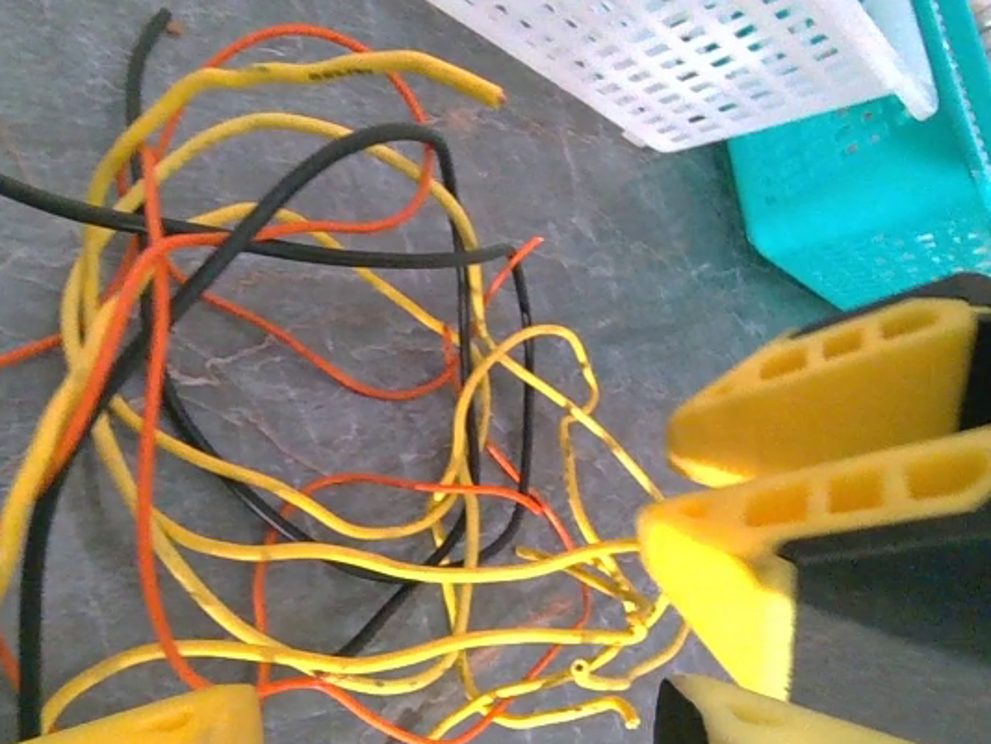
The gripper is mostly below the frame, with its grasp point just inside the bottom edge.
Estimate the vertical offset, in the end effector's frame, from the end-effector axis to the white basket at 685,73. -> 80 mm up
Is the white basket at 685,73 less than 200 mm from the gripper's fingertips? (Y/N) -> N
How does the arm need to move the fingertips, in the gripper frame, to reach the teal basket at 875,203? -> 187 mm right; 29 mm up; 275 mm forward
